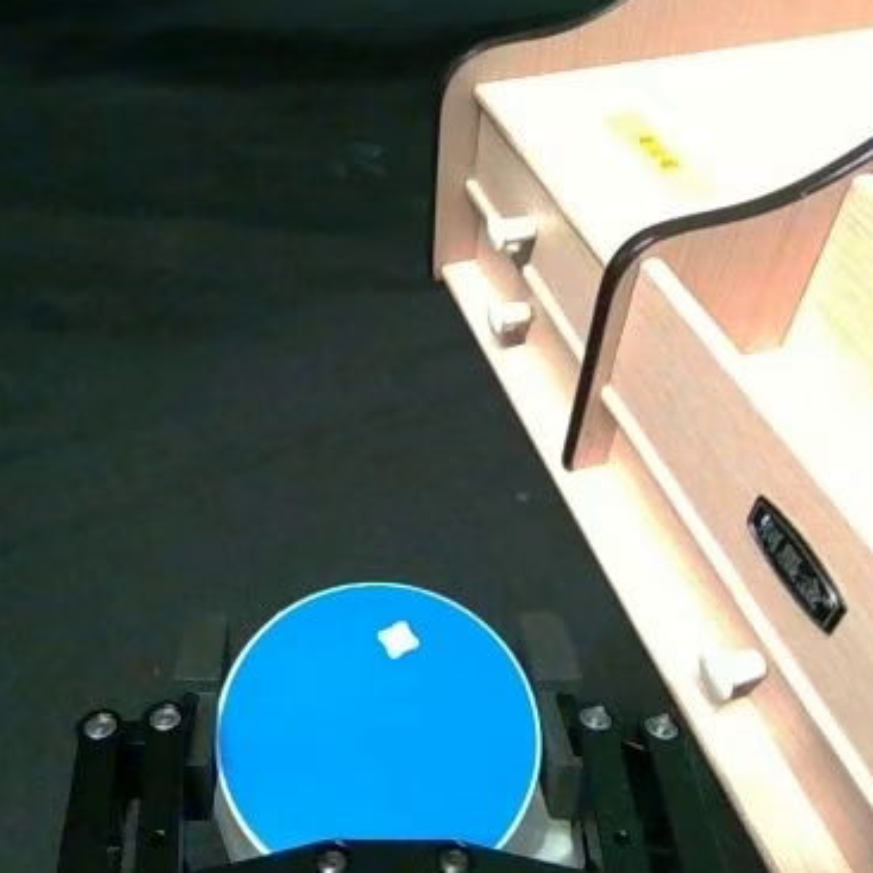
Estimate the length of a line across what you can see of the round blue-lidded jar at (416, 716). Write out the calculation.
True span ≈ 4.7 cm
Edges: (218, 723), (537, 712)
Span in pixels = √((537 - 218)² + (723 - 712)²) = 319 px
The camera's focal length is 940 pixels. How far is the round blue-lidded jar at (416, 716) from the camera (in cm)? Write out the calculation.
Distance from the camera = focal length · true span / span in pixels = 940 · 4.7 / 319 = 13.8 cm
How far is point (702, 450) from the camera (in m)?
0.22
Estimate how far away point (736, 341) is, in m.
0.27
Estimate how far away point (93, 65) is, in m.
0.52
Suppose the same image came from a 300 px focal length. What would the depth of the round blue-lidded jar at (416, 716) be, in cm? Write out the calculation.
Distance from the camera = focal length · true span / span in pixels = 300 · 4.7 / 319 = 4.4 cm
